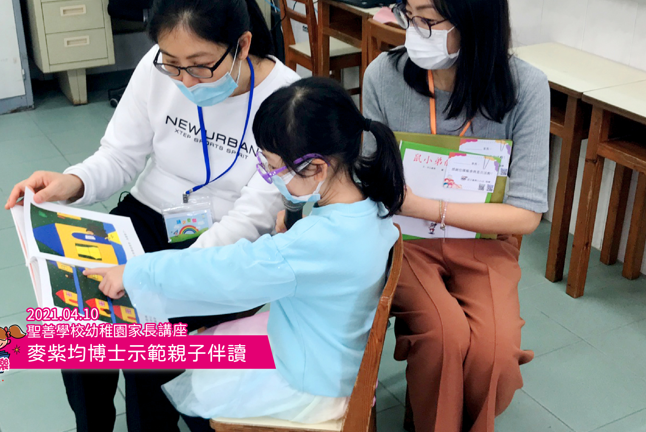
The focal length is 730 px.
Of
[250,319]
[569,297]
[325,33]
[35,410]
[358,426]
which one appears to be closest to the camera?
[358,426]

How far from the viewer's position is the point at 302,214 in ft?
5.87

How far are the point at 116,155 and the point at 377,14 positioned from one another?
161 cm

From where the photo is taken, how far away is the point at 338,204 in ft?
4.08

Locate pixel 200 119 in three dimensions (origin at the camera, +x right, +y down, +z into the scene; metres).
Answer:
(-0.28, -0.22, 1.63)

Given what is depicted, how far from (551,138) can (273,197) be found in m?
1.61

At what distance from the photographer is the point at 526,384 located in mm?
2055

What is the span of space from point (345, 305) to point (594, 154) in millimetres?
1346

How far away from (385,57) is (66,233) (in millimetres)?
833

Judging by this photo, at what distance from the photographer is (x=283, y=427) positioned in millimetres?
1261

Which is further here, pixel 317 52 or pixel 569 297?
pixel 317 52

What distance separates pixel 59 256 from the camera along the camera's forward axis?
1.28 m

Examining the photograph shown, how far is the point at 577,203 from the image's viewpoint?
2.79m

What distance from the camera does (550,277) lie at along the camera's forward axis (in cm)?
255

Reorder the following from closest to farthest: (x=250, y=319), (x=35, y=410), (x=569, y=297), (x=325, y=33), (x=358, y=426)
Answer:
(x=358, y=426) → (x=250, y=319) → (x=35, y=410) → (x=569, y=297) → (x=325, y=33)

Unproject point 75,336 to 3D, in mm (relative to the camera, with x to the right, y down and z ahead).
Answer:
(-412, 200, 1198)

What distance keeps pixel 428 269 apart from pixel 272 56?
596mm

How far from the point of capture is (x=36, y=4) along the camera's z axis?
12.7 ft

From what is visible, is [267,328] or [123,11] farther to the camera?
[123,11]

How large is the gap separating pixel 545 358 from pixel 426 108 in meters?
0.92

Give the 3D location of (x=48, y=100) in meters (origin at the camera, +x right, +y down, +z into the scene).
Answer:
(-1.65, -0.70, 4.31)

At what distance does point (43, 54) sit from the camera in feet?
13.1

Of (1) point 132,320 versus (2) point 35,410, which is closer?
(1) point 132,320
